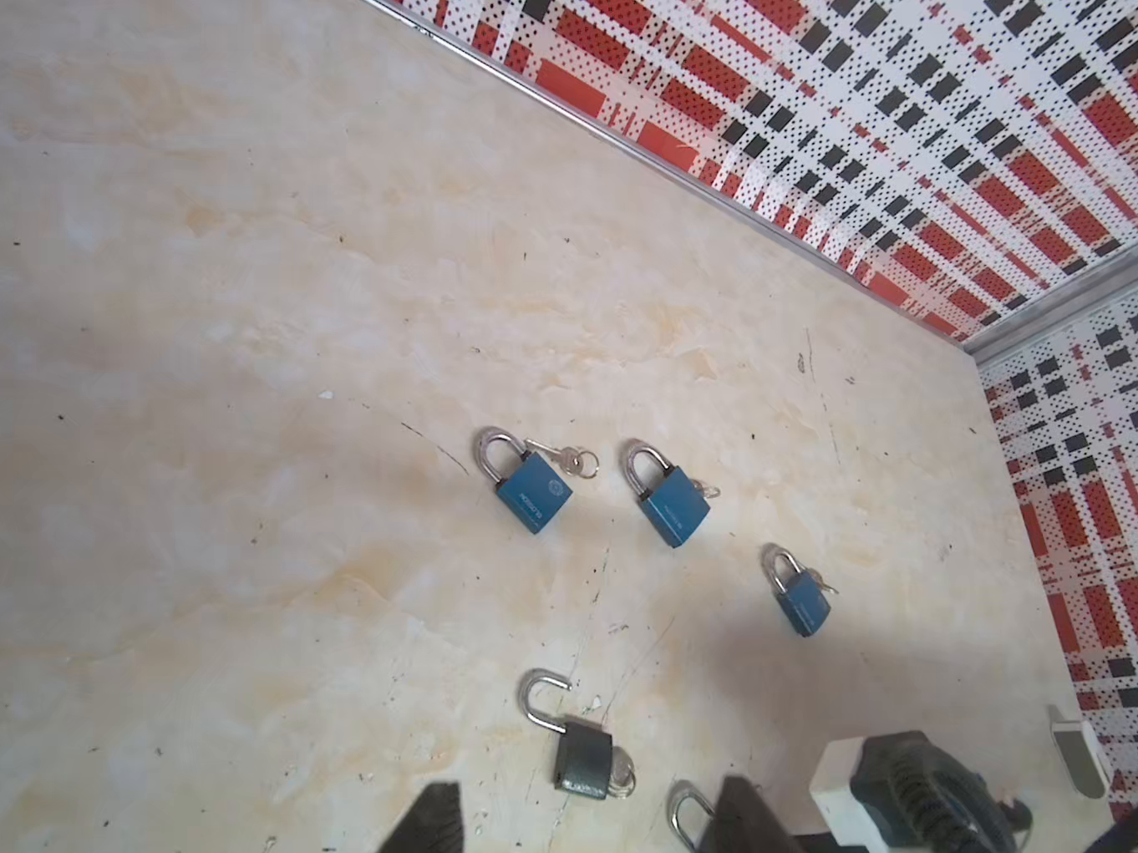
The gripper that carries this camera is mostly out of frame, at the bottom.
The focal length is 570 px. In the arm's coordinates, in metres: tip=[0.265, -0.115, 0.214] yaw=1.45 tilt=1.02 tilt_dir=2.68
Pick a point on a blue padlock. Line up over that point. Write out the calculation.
Blue padlock: pixel (800, 597)
Going straight down, the gripper lands at: (362, 806)
Gap right in the image ≈ 0.293 m
Gap up in the image ≈ 0.128 m
Image right, in the arm's axes = (cos(yaw), sin(yaw)) = (cos(1.45), sin(1.45)) = (0.121, 0.993)
Image up, in the arm's axes = (-sin(yaw), cos(yaw)) = (-0.993, 0.121)
Move = gap right · image right + gap up · image up = 0.293 · (0.121, 0.993) + 0.128 · (-0.993, 0.121) = (-0.092, 0.306) m
Target = tip + move = (0.265, -0.115) + (-0.092, 0.306) = (0.173, 0.191) m
Length of the move = √((-0.092)² + 0.306²) = 0.320 m
Lined up to begin with (within 0.02 m)? 0.320 ≥ 0.02, so no
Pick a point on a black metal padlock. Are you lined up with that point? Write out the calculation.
Black metal padlock: pixel (594, 768)
Going straight down, the gripper lands at: (362, 806)
Gap right in the image ≈ 0.115 m
Gap up in the image ≈ 0.016 m
Image right, in the arm's axes = (cos(yaw), sin(yaw)) = (cos(1.45), sin(1.45)) = (0.121, 0.993)
Image up, in the arm's axes = (-sin(yaw), cos(yaw)) = (-0.993, 0.121)
Move = gap right · image right + gap up · image up = 0.115 · (0.121, 0.993) + 0.016 · (-0.993, 0.121) = (-0.002, 0.116) m
Target = tip + move = (0.265, -0.115) + (-0.002, 0.116) = (0.263, 0.001) m
Length of the move = √((-0.002)² + 0.116²) = 0.116 m
Lined up (within 0.02 m)? 0.116 ≥ 0.02, so no
